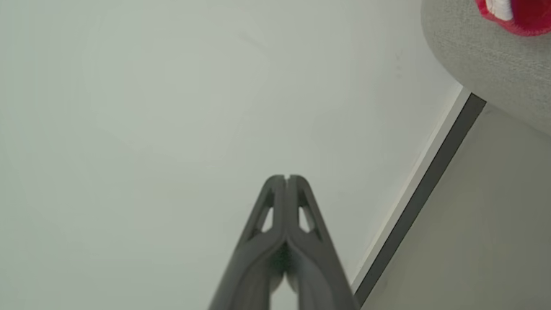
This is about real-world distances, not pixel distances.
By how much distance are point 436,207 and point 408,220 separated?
0.072 m

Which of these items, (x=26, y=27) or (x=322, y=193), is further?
(x=322, y=193)

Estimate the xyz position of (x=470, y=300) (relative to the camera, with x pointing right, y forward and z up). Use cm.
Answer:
(35.0, 60.8, -26.3)

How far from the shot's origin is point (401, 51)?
633 millimetres

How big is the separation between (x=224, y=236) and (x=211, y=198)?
0.104 m

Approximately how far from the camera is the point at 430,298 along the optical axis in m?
0.707

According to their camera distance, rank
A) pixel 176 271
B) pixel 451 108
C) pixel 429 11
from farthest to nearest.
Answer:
pixel 176 271 > pixel 451 108 > pixel 429 11

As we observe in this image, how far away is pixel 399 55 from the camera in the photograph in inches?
25.06

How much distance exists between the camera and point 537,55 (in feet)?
0.717

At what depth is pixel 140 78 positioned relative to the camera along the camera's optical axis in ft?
2.062

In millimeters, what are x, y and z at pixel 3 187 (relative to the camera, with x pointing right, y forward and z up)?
(-537, 700, -63)

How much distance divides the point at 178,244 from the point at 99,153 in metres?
0.261

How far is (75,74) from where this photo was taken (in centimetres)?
61.8

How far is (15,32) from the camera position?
579 mm

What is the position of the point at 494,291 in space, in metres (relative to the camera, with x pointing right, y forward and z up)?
(0.368, 0.568, -0.231)

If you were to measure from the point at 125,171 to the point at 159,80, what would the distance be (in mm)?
204

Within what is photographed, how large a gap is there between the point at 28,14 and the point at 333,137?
1.826ft

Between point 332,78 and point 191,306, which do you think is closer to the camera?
point 332,78

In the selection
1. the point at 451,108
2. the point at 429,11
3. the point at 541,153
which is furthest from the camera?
the point at 451,108

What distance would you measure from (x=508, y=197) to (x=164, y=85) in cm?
63.6

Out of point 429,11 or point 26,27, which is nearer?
point 429,11

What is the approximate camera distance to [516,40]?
0.771ft

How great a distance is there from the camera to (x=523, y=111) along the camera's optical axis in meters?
0.273
